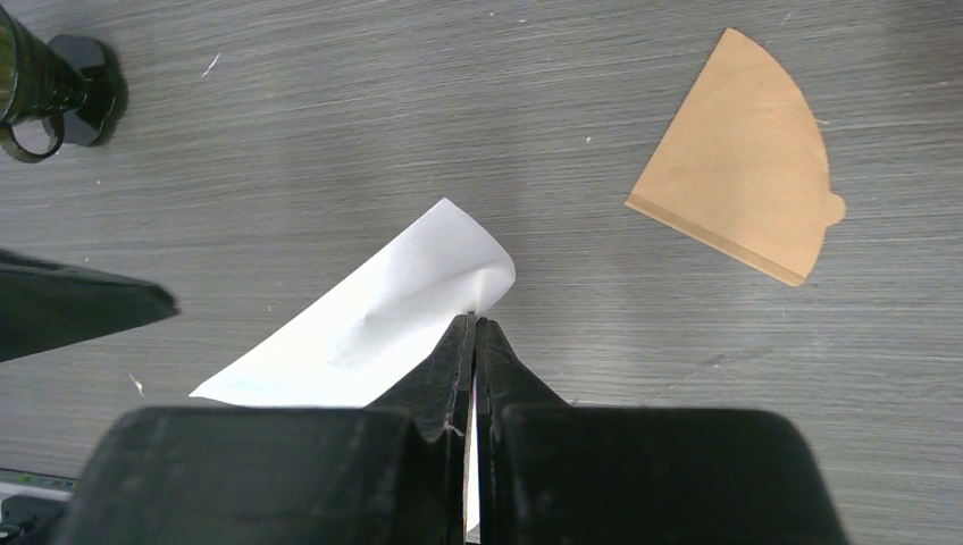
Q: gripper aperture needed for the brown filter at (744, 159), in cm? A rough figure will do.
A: 11 cm
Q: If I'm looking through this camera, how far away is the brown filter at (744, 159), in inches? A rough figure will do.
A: 12 in
